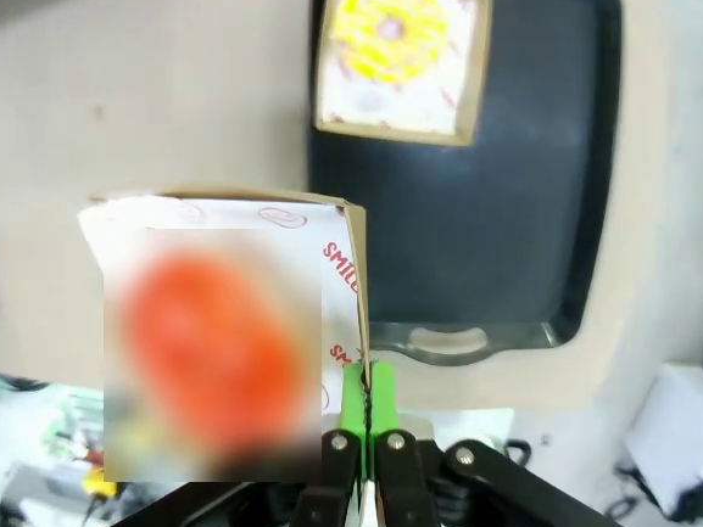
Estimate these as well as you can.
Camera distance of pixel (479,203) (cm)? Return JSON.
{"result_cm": 41}

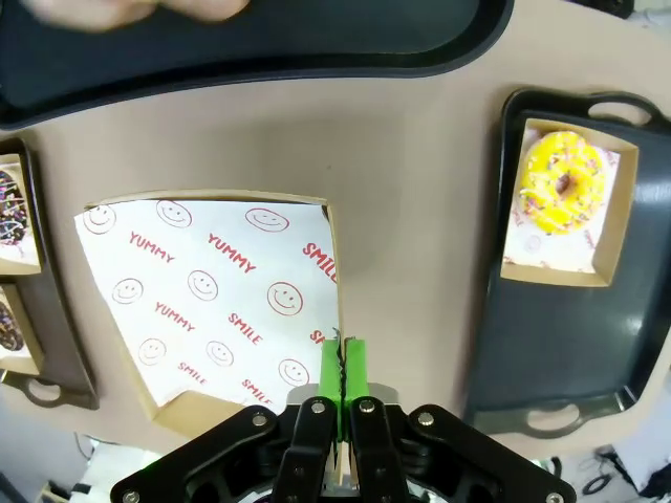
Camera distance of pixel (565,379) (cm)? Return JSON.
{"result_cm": 41}

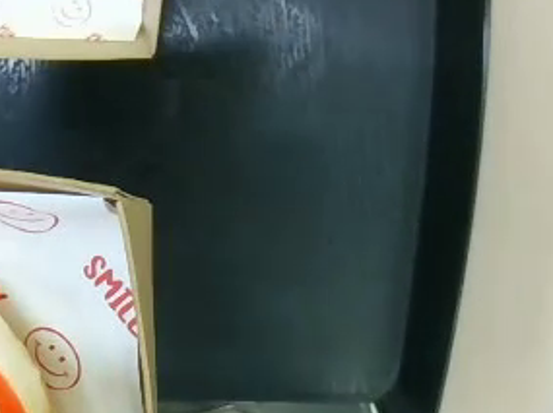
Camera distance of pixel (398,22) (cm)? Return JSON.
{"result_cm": 34}

